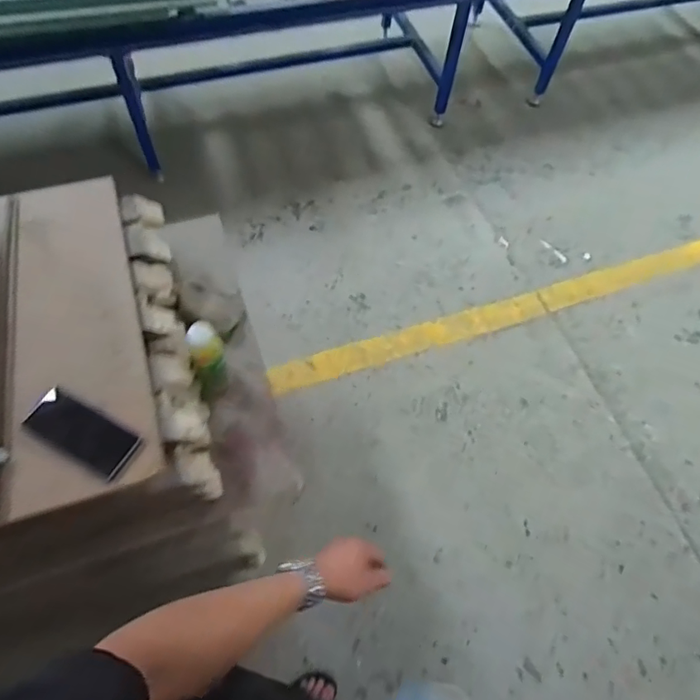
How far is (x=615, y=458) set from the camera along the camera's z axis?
1.63 metres

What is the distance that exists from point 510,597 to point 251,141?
202.0cm

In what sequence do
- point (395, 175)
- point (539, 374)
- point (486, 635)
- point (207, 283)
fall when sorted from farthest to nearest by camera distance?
point (395, 175) > point (539, 374) > point (486, 635) > point (207, 283)

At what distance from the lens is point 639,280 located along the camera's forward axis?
1972 mm

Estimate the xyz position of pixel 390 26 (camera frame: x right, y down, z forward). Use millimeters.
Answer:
(197, -1554, 2443)

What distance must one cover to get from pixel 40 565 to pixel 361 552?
1.923ft

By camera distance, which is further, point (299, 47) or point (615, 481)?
point (299, 47)

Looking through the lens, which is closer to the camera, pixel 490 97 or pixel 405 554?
pixel 405 554

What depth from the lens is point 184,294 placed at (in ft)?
3.44

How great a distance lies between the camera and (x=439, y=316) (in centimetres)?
185.1

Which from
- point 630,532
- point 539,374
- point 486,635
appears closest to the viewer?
point 486,635

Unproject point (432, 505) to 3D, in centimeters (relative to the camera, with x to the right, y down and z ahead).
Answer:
(25.1, 47.2, 155.0)

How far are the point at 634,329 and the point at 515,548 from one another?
92.8cm

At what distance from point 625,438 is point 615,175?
1.20 meters

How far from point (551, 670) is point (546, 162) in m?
1.99

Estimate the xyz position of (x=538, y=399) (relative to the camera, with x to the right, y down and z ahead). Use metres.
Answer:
(0.632, 0.165, 1.710)

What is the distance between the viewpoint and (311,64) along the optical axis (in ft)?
7.89

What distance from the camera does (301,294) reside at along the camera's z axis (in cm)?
185.2

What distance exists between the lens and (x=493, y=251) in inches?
78.95

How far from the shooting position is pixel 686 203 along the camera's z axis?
6.993 ft

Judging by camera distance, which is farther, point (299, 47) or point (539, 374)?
point (299, 47)

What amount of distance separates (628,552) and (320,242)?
147.2 centimetres

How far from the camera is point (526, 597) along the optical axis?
1428 mm
